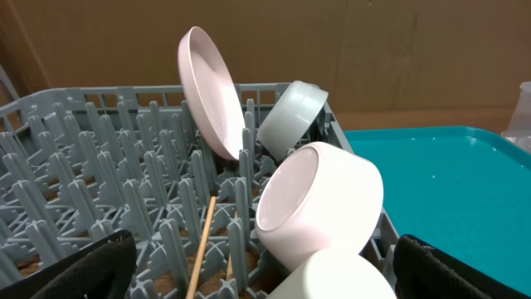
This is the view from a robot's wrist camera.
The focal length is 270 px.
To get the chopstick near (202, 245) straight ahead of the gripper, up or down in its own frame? Shift down.
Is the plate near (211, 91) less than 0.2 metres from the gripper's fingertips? No.
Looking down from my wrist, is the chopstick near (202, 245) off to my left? Yes.
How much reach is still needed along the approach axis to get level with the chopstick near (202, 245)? About 0.129 metres along the axis.
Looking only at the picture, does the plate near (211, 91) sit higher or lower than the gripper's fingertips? In the picture, the plate near (211, 91) appears higher than the gripper's fingertips.
